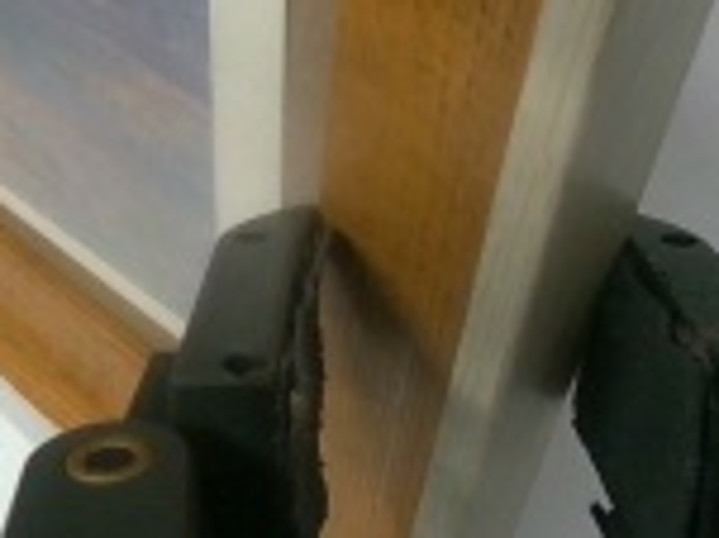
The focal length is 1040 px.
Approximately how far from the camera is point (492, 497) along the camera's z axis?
10.4 centimetres

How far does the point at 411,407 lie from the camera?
96mm

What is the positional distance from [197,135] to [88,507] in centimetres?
6.8

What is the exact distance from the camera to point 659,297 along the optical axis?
0.086 metres

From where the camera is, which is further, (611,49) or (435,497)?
(435,497)

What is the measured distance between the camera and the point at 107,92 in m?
0.142

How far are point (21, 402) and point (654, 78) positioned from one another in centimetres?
14.4

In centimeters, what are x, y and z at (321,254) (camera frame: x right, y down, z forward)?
(-0.3, -0.1, 9.3)

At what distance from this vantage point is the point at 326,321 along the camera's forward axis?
101mm

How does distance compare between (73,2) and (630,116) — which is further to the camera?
(73,2)

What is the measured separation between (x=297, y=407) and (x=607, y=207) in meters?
0.030

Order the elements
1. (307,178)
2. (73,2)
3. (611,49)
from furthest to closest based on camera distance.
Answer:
1. (73,2)
2. (307,178)
3. (611,49)

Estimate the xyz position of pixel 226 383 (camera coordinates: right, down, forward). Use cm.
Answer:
(-0.9, 0.8, 7.2)

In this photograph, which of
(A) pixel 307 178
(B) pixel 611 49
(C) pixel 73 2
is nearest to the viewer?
(B) pixel 611 49

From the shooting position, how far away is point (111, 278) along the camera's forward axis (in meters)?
0.175

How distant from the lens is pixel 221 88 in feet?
0.332

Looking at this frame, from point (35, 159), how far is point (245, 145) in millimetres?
84

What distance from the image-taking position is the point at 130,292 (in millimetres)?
173

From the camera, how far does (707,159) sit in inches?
7.25

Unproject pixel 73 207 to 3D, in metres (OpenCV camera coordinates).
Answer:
(-0.048, -0.010, 0.172)

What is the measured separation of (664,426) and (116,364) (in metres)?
0.109

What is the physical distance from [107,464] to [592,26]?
0.145 ft
